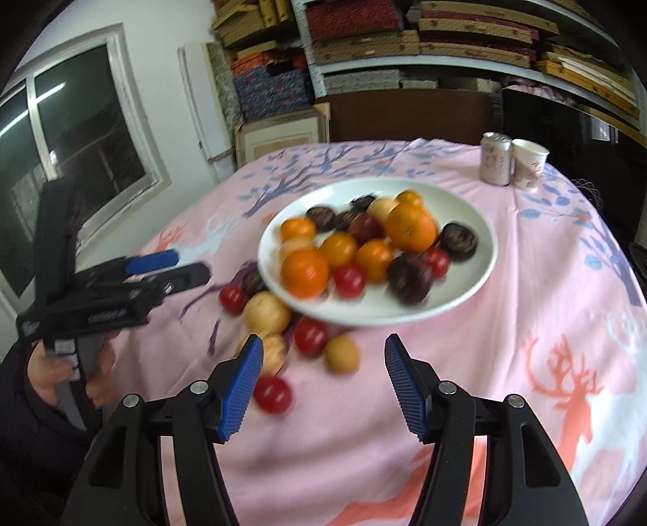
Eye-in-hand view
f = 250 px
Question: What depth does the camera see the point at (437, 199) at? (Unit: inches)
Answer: 11.6 in

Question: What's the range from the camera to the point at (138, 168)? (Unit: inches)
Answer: 39.7 in

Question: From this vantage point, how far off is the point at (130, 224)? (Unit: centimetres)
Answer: 97.0 cm

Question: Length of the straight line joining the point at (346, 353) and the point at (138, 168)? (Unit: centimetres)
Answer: 150.0 cm

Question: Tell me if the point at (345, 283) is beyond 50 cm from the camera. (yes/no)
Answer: No

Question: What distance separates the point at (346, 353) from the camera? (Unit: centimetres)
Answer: 17.2 cm

